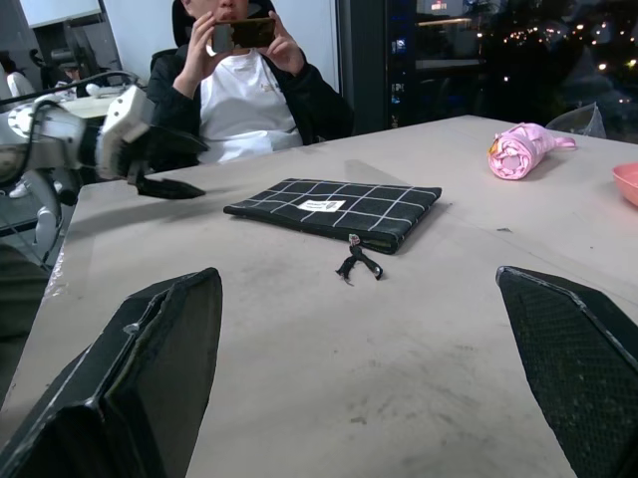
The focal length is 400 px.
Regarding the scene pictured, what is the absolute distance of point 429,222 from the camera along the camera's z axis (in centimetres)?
40.4

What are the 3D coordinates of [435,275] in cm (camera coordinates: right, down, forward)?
(9.6, 2.9, 31.4)

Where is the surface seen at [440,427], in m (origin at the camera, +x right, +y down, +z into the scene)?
(0.062, 0.093, 0.191)

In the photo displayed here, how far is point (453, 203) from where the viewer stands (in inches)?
17.43

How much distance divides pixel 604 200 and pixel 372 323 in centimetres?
31.7

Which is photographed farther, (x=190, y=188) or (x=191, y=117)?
(x=191, y=117)

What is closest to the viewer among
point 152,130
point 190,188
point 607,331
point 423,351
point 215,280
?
point 607,331

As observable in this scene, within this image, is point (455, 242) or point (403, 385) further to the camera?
point (455, 242)

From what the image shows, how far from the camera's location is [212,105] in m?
0.901

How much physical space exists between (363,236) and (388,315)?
0.353ft

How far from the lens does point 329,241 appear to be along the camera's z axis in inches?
15.29

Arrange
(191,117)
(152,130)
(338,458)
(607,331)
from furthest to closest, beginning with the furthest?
(191,117) > (152,130) > (338,458) > (607,331)

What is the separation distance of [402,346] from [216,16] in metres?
0.704

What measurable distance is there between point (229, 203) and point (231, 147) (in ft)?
1.464

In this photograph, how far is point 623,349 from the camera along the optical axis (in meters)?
0.062

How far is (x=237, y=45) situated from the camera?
2.360 feet

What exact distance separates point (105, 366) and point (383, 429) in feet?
0.547

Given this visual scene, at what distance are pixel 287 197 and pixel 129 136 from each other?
0.186m

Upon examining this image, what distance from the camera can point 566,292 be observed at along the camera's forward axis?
0.075 metres

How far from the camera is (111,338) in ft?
0.213

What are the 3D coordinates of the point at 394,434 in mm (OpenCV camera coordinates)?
(39, 95, 190)

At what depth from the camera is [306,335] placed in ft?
0.867

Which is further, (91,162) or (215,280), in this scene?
(91,162)
